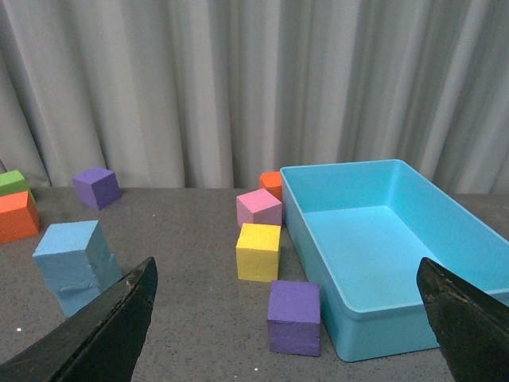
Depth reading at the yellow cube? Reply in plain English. I'd estimate 43.9 cm.
